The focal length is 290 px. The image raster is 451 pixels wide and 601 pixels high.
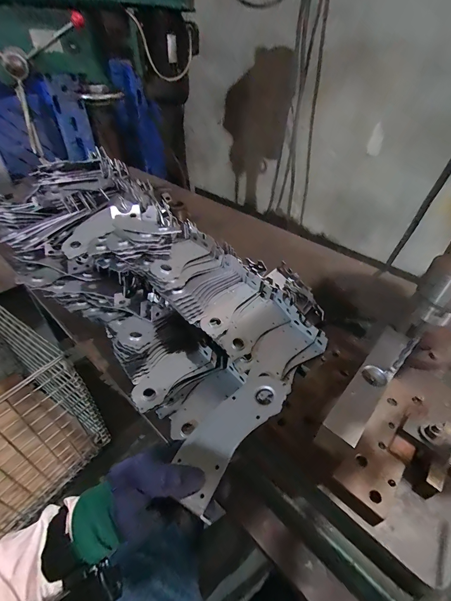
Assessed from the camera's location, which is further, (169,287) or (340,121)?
(340,121)

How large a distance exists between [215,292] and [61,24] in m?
0.82

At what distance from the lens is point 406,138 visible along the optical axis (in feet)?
3.60

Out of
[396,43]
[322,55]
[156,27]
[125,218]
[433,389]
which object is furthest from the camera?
[322,55]

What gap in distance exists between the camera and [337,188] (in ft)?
4.23

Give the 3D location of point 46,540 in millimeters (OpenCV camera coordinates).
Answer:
(-188, 252, 302)

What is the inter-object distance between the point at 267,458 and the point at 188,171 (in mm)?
1846

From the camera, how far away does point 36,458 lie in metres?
0.85

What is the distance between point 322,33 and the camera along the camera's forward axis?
1039 mm

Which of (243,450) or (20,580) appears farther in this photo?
(243,450)

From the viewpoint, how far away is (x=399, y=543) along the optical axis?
1.151 ft

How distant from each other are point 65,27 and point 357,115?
3.321ft

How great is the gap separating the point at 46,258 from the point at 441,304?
800mm

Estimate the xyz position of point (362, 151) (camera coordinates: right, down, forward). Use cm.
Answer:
(56.4, -61.2, 118.3)

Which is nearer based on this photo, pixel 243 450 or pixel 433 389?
pixel 243 450

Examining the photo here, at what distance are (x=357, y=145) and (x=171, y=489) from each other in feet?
4.45

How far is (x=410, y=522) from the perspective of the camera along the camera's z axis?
36.5 centimetres

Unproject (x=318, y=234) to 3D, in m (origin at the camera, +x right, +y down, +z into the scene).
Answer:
(0.455, -0.324, 1.408)

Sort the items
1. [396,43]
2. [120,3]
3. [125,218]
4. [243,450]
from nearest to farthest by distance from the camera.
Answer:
[243,450] < [125,218] < [120,3] < [396,43]

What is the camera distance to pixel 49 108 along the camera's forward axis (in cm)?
113.4

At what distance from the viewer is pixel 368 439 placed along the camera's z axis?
0.41 metres

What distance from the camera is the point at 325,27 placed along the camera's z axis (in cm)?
102.6

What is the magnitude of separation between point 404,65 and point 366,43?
155mm
